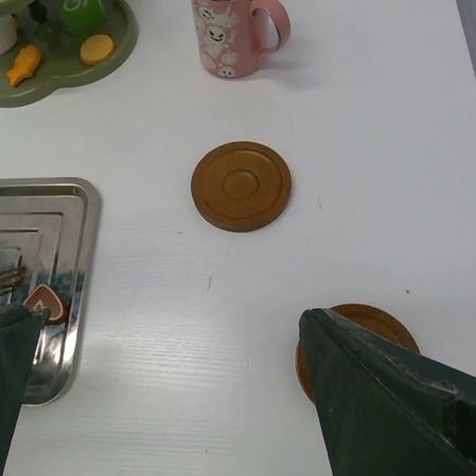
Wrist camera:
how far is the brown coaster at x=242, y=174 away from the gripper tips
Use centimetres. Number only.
38
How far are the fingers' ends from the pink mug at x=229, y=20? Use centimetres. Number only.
43
